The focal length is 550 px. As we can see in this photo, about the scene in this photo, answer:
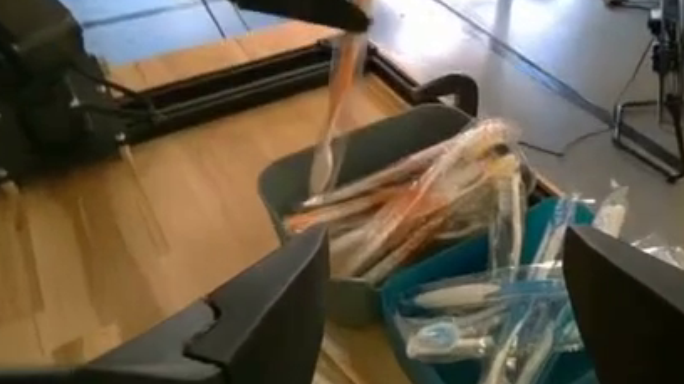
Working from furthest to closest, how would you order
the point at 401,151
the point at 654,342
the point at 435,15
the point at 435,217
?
the point at 435,15, the point at 401,151, the point at 435,217, the point at 654,342

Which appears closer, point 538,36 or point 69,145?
point 69,145

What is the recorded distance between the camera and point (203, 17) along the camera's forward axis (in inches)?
107.56

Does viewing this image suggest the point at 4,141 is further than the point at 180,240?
Yes

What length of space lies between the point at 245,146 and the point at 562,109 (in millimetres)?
1775

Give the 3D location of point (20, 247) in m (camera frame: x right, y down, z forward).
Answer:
(-0.276, 0.046, 0.507)

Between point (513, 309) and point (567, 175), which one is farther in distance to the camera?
point (567, 175)

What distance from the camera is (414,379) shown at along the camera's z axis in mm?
373

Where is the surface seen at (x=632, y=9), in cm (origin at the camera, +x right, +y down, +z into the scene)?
(155.9, -97.8, 268.0)

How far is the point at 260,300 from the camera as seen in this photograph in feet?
0.25

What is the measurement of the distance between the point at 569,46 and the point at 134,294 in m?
2.44

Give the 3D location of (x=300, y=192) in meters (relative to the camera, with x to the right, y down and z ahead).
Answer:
(-0.033, -0.001, 0.467)

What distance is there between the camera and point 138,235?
511mm

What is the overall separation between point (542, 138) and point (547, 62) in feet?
1.91

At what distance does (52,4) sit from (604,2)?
2.93 m

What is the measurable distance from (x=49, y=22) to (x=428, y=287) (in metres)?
0.41

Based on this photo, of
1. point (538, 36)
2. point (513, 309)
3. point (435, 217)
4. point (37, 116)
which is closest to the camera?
point (513, 309)

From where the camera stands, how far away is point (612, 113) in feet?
6.62

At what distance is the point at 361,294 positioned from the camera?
14.84 inches

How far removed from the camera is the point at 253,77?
0.69 meters

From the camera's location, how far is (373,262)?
43.9 cm

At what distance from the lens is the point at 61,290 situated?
471mm

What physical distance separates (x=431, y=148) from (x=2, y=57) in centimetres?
38.1
